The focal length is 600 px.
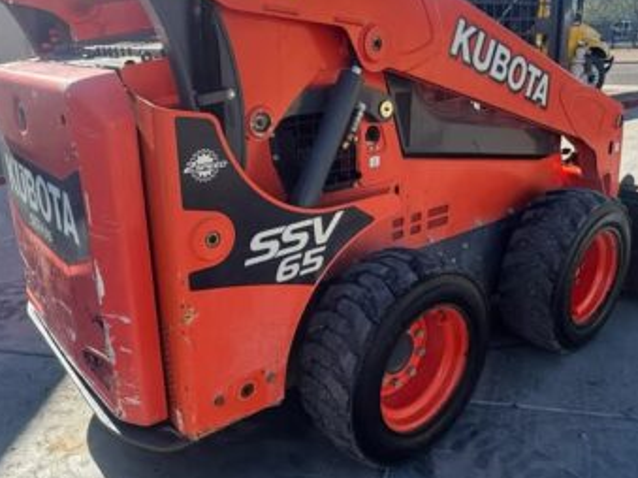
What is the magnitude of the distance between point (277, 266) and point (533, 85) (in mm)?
1716

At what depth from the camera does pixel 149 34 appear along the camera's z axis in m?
3.19

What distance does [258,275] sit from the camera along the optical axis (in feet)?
6.93

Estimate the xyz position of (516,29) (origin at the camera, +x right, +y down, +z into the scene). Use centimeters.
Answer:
(104, -110, 314)

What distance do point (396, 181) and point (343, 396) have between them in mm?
943

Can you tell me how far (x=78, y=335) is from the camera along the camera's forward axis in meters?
2.39

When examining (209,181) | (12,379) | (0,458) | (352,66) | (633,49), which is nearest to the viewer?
(209,181)

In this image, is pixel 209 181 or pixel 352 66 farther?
pixel 352 66

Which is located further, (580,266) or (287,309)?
(580,266)

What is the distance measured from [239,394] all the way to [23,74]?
147 cm

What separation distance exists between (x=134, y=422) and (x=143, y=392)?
17 centimetres

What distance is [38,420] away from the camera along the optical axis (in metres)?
2.98

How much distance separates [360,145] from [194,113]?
0.81 metres

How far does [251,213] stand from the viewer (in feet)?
6.64

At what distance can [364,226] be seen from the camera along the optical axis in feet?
8.01

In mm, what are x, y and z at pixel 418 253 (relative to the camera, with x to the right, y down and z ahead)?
(409, 56, 2474)

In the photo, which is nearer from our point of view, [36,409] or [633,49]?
[36,409]

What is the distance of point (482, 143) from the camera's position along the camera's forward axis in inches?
118

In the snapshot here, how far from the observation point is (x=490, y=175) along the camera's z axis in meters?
3.12

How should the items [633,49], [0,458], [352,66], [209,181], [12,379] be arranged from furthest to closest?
[633,49]
[12,379]
[0,458]
[352,66]
[209,181]

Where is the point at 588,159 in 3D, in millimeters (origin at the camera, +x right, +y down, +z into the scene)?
(1643, -491, 3677)

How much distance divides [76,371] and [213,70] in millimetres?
1450

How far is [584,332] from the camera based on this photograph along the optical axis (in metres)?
3.44
